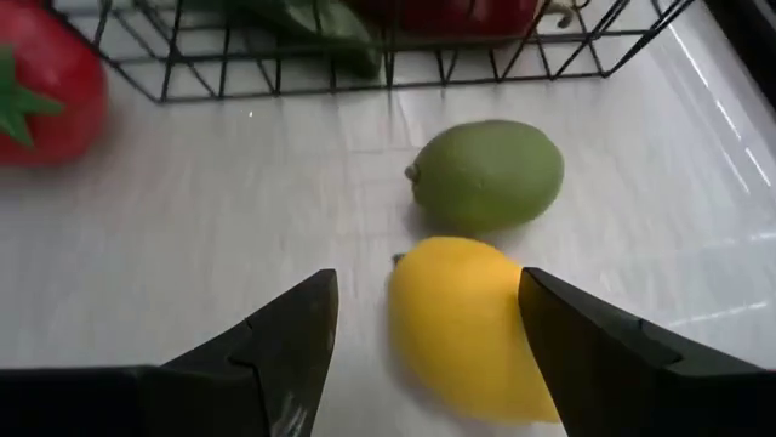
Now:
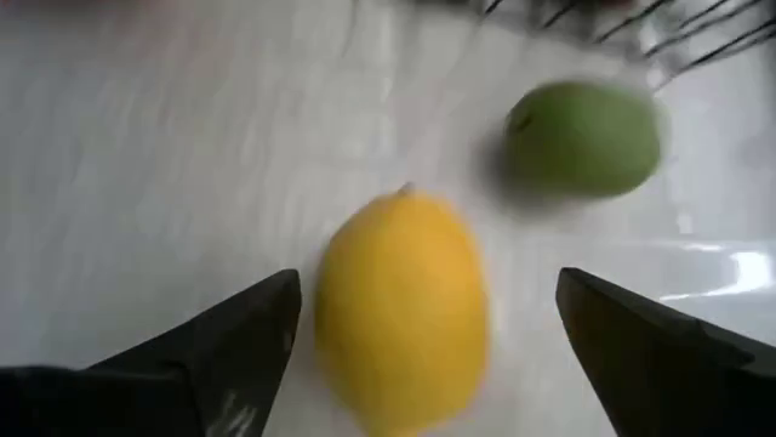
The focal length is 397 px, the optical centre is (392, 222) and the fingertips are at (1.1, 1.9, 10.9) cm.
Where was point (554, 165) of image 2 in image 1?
[459, 204]
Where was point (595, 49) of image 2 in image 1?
[506, 82]
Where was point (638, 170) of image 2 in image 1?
[539, 188]
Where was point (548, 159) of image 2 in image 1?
[451, 200]
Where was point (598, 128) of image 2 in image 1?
[482, 161]
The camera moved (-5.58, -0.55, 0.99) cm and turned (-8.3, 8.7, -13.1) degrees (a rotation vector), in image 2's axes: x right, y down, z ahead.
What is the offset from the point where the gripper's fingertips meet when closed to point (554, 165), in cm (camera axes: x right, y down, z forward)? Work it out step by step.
In image 1: (459, 204)
Lens distortion: small
With the camera's turn undone = (459, 204) rotated by (8.3, -8.7, 13.1) degrees = (408, 156)
Parallax in x = 408 - 554 = -146 px
Pixels from centre = 408 - 392 = 16 px
Depth = (focal length * move right - pixels from centre * move ahead) / parallax = (397 * (-5.58) - 16 * 0.99) / (-146) = (-2215.26 - 15.84) / (-146) = -2231.1 / (-146) = 15.3 cm
Right of the camera = (x - centre x) * depth / focal length = (554 - 392) * 15.3 / 397 = 6.2 cm
Down from the camera = (y - centre y) * depth / focal length = (165 - 222) * 15.3 / 397 = -2.2 cm
From the fingertips = (right, down, depth) - fingertips = (6.2, -2.2, 15.3) - (1.1, 1.9, 10.9) = (5.1, -4.1, 4.4) cm
Between the fingers? no
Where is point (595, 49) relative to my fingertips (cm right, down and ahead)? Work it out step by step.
In image 1: (506, 82)
Lens distortion: small
With the camera's turn undone = (506, 82) rotated by (8.3, -8.7, 13.1) degrees = (484, 45)
Parallax in x = 484 - 595 = -111 px
Pixels from centre = 484 - 392 = 92 px
Depth = (focal length * move right - pixels from centre * move ahead) / parallax = (397 * (-5.58) - 92 * 0.99) / (-111) = (-2215.26 - 91.08) / (-111) = -2306.34 / (-111) = 20.8 cm
Right of the camera: about 10.8 cm
Down from the camera: about -9.2 cm
From the fingertips = (right, down, depth) - fingertips = (10.8, -9.2, 20.8) - (1.1, 1.9, 10.9) = (9.7, -11.1, 9.9) cm
Between the fingers? no
